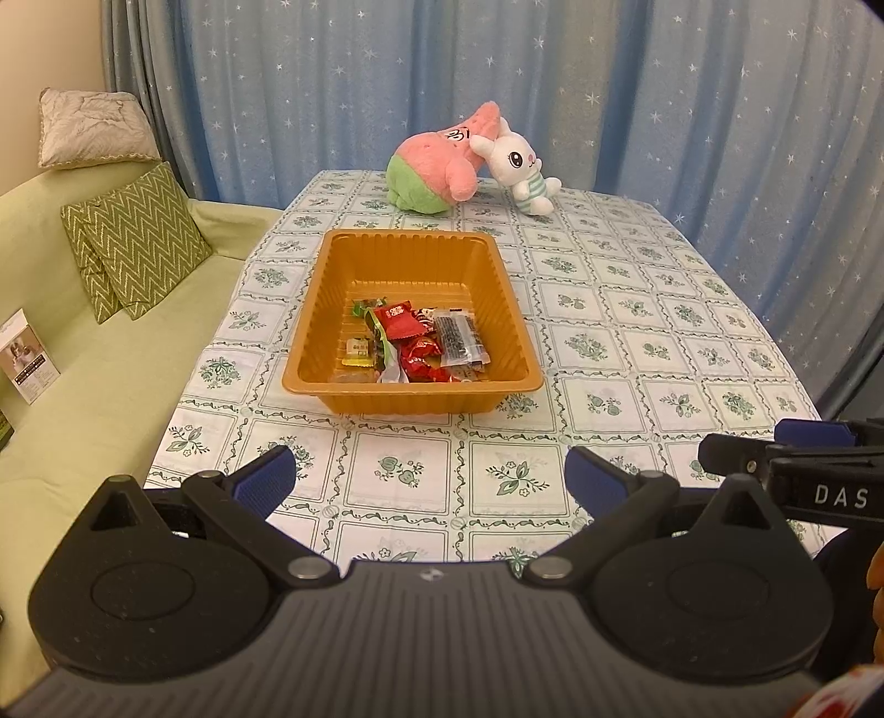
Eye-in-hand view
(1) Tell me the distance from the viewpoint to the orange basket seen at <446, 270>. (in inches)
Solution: 20.9in from the camera.
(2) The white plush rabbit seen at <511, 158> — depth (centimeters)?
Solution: It's 64.1cm away.
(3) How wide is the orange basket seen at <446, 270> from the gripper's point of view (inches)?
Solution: Looks like 8.4in.
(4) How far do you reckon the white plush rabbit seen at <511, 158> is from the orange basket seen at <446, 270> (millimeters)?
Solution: I get 275mm.
